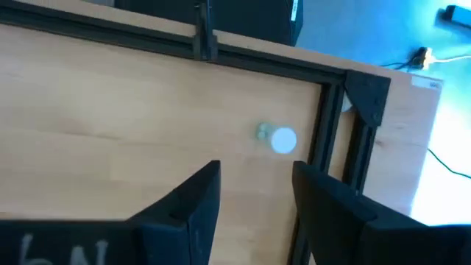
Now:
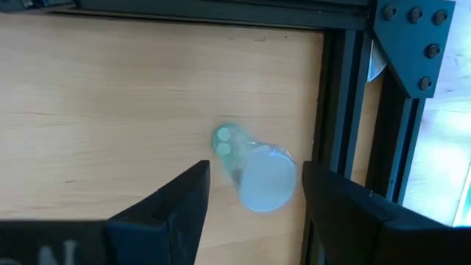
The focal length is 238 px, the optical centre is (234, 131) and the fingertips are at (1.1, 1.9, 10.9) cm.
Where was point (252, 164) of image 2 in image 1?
[277, 135]
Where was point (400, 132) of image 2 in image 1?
[361, 144]
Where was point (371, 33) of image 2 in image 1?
[344, 87]
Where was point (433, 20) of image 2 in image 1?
[378, 86]
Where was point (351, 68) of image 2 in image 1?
[333, 103]
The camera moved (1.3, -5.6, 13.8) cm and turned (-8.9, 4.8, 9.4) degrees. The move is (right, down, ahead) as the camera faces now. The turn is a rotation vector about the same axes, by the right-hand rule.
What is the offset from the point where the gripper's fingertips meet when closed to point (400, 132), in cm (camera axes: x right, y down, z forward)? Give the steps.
In image 1: (361, 144)
Lens distortion: small
With the camera's turn undone = (361, 144) rotated by (8.9, -4.8, -9.4) degrees = (335, 89)
Disparity in x = 335 - 400 = -65 px
Pixels from centre = 335 - 234 = 101 px
Depth = (focal length · move right - pixels from centre · move ahead) / disparity = (238 · 1.3 - 101 · 13.8) / (-65) = (309.4 - 1393.8) / (-65) = -1084.4 / (-65) = 16.7 cm
Right of the camera ≈ 11.9 cm
Down from the camera ≈ 0.0 cm
Offset = (right, down, depth) - fingertips = (11.9, 0.0, 16.7) - (1.1, 1.9, 10.9) = (10.8, -1.9, 5.8) cm
Between the fingers? no
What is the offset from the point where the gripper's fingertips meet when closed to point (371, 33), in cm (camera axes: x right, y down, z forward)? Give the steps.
In image 1: (344, 87)
Lens distortion: small
With the camera's turn undone = (344, 87) rotated by (8.9, -4.8, -9.4) degrees = (314, 33)
Disparity in x = 314 - 371 = -57 px
Pixels from centre = 314 - 234 = 80 px
Depth = (focal length · move right - pixels from centre · move ahead) / disparity = (238 · 1.3 - 80 · 13.8) / (-57) = (309.4 - 1104) / (-57) = -794.6 / (-57) = 13.9 cm
Right of the camera = (x - centre x) · depth / focal length = (371 - 234) · 13.9 / 238 = 8.0 cm
Down from the camera = (y - centre y) · depth / focal length = (33 - 131) · 13.9 / 238 = -5.7 cm
Offset = (right, down, depth) - fingertips = (8.0, -5.7, 13.9) - (1.1, 1.9, 10.9) = (6.9, -7.6, 3.0) cm
Between the fingers? no
